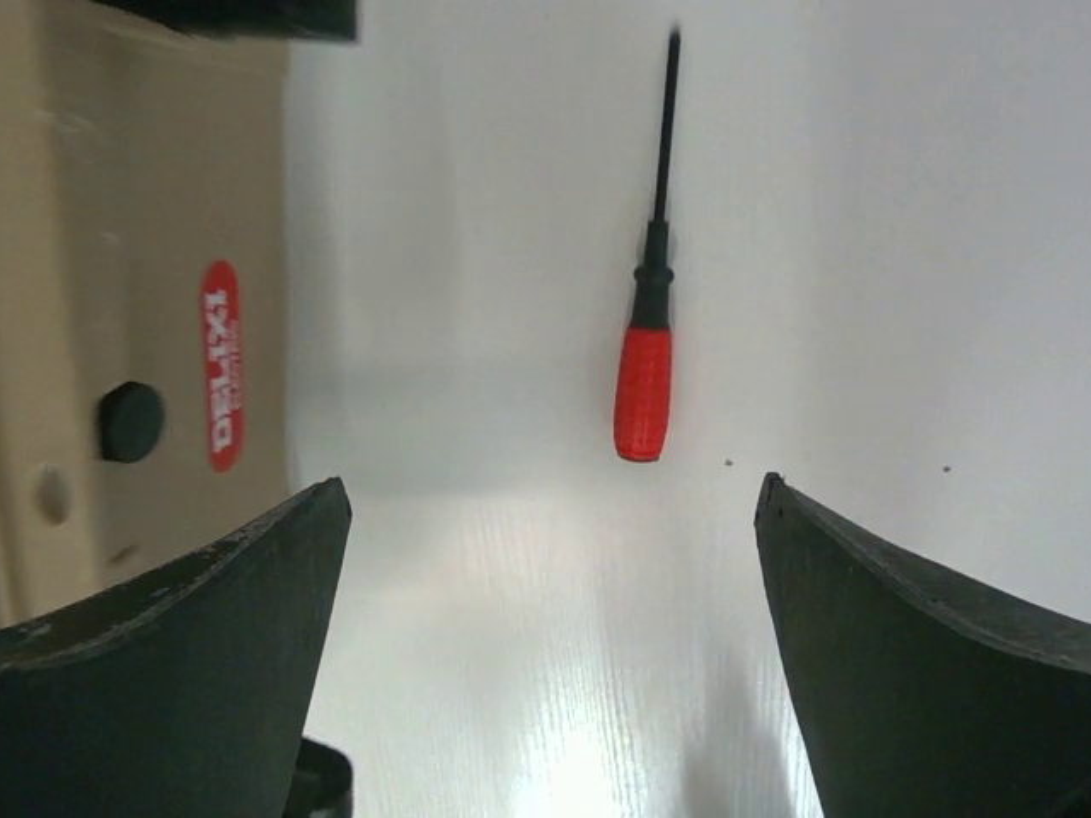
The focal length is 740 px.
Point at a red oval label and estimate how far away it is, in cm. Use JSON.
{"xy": [219, 285], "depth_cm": 25.6}
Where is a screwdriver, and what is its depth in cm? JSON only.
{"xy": [645, 370], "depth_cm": 29.6}
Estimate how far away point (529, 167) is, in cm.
29.4
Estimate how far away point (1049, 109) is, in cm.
26.7
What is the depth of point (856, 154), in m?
0.28
